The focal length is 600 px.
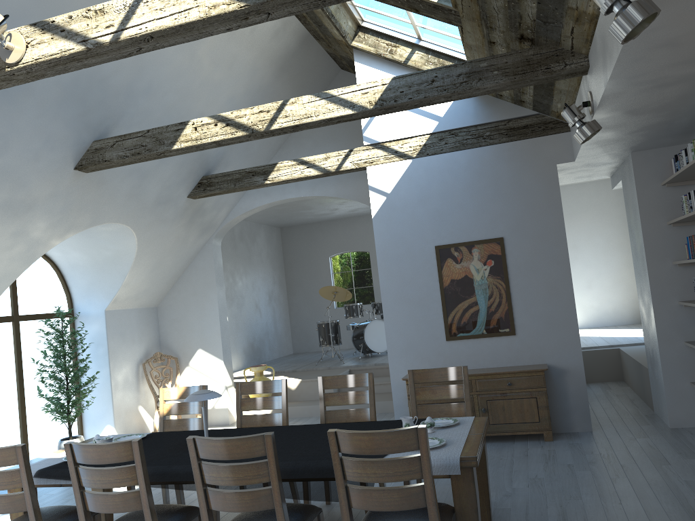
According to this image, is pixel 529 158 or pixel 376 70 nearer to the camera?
pixel 529 158

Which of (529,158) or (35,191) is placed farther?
(529,158)

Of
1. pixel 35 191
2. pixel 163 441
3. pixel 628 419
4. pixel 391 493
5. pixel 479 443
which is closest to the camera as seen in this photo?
pixel 391 493

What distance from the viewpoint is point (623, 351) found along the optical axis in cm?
839

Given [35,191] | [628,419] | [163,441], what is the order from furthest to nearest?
[628,419]
[35,191]
[163,441]

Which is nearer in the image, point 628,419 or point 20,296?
point 628,419

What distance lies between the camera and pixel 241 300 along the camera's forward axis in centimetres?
1177

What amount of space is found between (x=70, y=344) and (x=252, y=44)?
4.62 metres

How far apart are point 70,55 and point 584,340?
8859 millimetres

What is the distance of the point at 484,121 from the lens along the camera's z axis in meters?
6.53

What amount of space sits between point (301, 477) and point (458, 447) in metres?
0.87

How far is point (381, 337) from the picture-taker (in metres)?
11.0

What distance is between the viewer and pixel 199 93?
633 centimetres

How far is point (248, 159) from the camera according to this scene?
8.09 m

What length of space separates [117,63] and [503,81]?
3239 millimetres

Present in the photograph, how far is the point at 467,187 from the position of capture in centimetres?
655

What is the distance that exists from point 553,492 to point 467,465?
184 centimetres

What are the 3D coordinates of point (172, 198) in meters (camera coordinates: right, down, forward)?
(-2.13, -0.76, 7.32)

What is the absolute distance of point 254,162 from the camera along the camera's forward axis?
8.28 metres

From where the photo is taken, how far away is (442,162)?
6.64 metres

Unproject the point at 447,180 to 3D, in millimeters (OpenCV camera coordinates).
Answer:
(1101, -885, 6621)

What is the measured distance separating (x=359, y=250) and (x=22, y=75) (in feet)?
33.9

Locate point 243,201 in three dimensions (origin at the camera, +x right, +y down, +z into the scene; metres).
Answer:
(-1.51, -0.86, 8.72)
